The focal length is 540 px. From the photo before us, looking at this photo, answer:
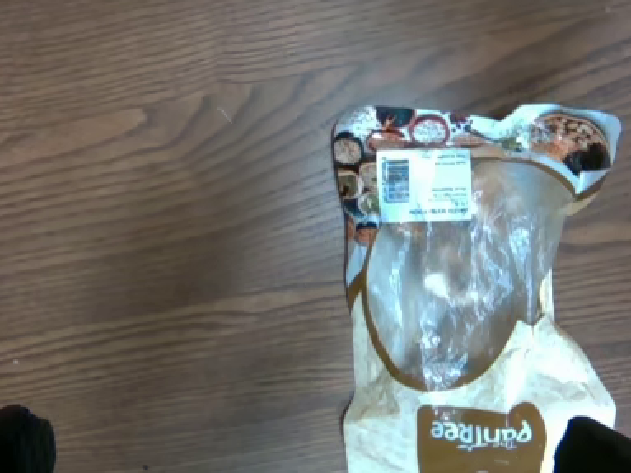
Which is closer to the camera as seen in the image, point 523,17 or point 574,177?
point 574,177

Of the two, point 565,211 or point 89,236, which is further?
point 89,236

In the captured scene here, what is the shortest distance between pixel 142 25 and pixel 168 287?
0.156 meters

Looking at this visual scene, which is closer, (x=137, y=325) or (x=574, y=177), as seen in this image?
(x=574, y=177)

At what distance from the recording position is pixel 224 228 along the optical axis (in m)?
0.321

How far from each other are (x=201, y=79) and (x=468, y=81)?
0.515ft

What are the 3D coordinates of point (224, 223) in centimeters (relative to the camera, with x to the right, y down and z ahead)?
(-5.5, -0.8, 32.0)

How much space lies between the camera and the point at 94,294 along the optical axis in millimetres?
321

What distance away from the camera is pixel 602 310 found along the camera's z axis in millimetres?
327

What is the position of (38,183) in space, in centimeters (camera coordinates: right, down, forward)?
(-16.8, -3.2, 31.7)

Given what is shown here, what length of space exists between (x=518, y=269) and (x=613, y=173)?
96 millimetres

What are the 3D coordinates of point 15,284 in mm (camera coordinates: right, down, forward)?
(-184, 29, 320)

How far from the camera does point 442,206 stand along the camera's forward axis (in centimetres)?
28.4

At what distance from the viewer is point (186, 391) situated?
32.6cm

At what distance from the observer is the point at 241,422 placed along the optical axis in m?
0.327

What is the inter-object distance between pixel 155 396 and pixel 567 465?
0.279 meters

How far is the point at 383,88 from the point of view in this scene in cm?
31.8

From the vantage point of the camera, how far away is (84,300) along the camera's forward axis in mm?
322

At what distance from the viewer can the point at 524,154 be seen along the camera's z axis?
0.931ft

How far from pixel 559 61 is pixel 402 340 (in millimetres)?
186

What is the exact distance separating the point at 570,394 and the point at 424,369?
0.261 feet
